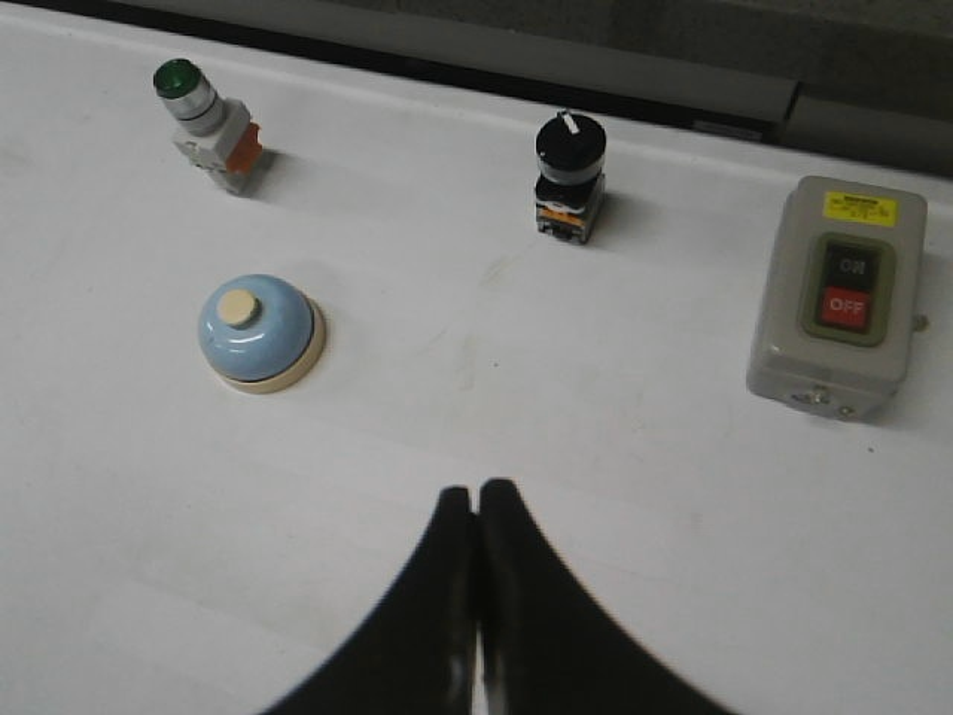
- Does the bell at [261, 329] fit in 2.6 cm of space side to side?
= No
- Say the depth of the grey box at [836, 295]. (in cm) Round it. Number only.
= 32
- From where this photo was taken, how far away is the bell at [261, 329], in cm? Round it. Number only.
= 37
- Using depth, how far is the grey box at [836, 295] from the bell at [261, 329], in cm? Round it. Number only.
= 27
